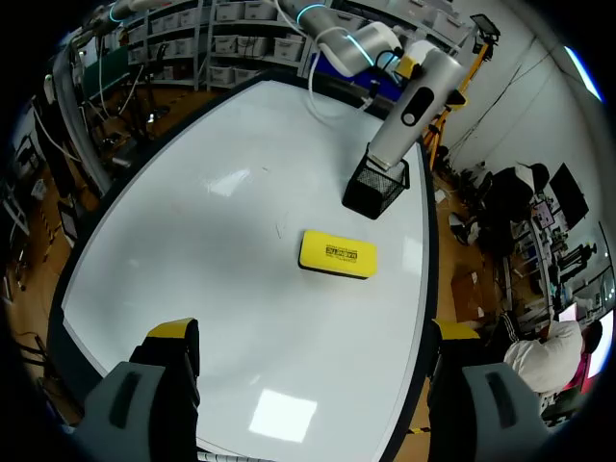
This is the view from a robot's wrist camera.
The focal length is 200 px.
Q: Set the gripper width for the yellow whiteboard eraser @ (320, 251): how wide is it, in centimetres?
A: 5.3 cm
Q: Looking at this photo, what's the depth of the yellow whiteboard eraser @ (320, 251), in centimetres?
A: 27.4 cm
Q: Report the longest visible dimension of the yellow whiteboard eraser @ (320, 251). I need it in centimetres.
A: 10.9 cm
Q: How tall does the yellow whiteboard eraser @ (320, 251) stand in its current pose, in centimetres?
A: 2.6 cm
